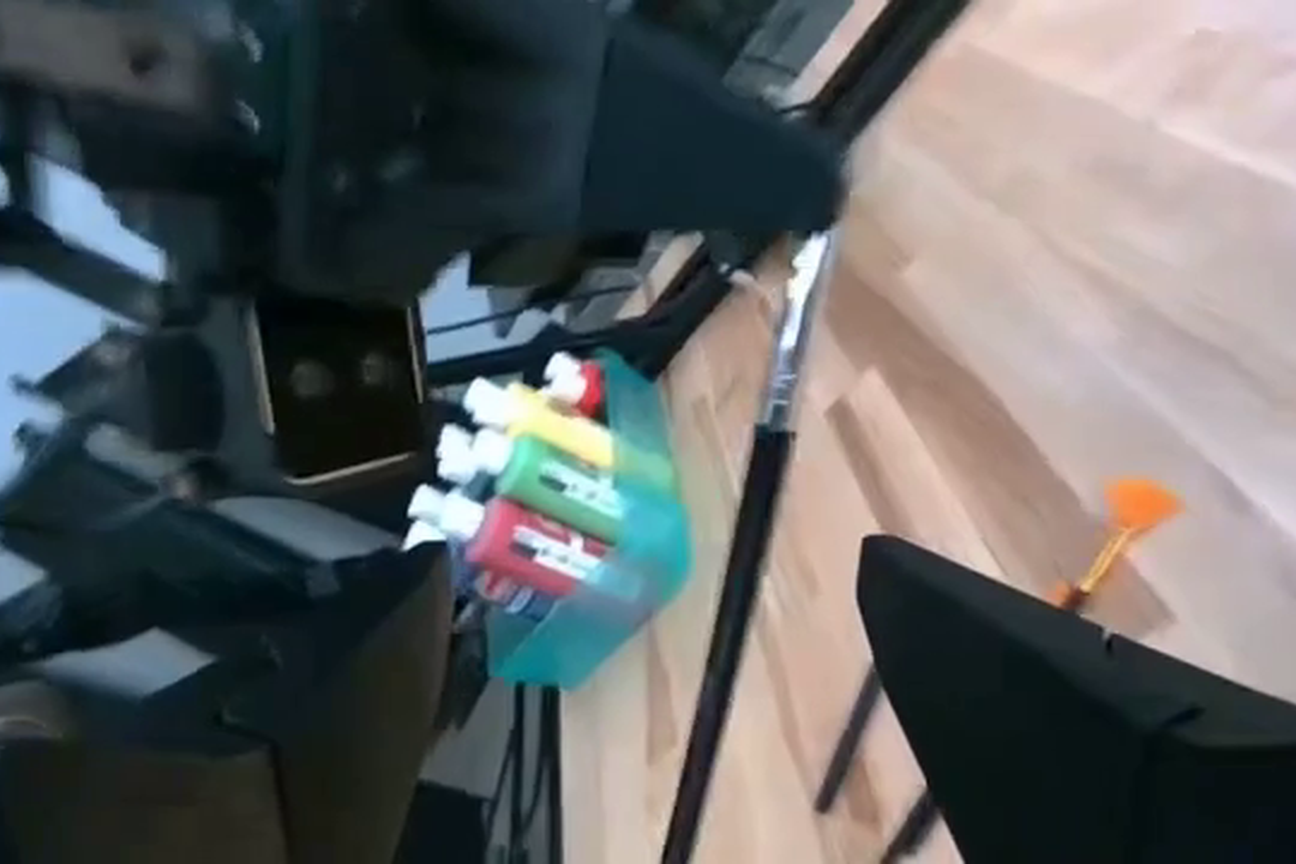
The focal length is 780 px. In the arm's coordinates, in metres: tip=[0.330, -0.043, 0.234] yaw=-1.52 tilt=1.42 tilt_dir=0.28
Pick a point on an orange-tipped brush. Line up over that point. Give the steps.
Orange-tipped brush: at (1119, 510)
Spot straight below the gripper: right of the picture
Offset right in the picture ≈ 0.003 m
Offset up in the picture ≈ 0.154 m
Picture right, in the arm's axes = (cos(yaw), sin(yaw)) = (cos(-1.52), sin(-1.52)) = (0.051, -0.999)
Picture up, in the arm's axes = (-sin(yaw), cos(yaw)) = (0.999, 0.051)
Move = offset right × picture right + offset up × picture up = 0.003 × (0.051, -0.999) + 0.154 × (0.999, 0.051) = (0.154, 0.005) m
New position = tip + move = (0.330, -0.043) + (0.154, 0.005) = (0.484, -0.038) m
Length of the move = √(0.154² + 0.005²) = 0.154 m
Lined up already (within 0.02 m)? 0.154 ≥ 0.02, so no
